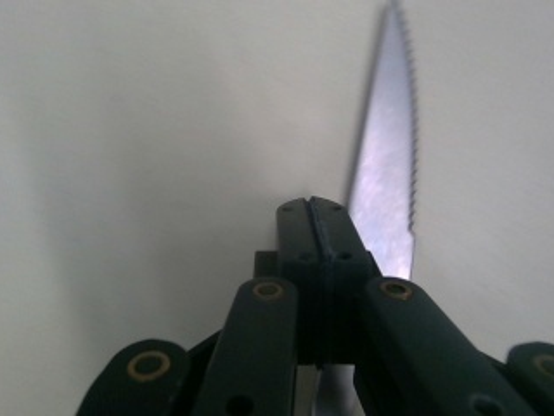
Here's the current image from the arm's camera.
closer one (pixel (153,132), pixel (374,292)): pixel (374,292)
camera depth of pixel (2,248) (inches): 5
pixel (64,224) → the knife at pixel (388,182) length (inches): 4
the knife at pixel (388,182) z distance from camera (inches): 5
